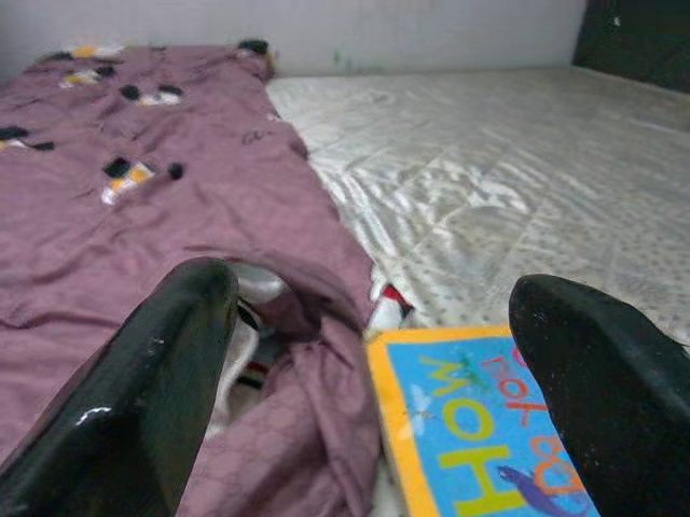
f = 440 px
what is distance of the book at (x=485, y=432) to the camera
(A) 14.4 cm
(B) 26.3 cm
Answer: (B)
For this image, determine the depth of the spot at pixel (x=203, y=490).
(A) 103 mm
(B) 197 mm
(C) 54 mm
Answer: (B)
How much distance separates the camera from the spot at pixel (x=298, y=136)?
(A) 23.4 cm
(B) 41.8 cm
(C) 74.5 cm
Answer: (C)
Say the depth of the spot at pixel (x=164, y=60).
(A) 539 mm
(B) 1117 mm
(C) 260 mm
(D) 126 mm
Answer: (B)
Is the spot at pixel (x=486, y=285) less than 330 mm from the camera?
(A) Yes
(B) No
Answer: (B)
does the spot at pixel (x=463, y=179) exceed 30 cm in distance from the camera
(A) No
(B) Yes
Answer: (B)
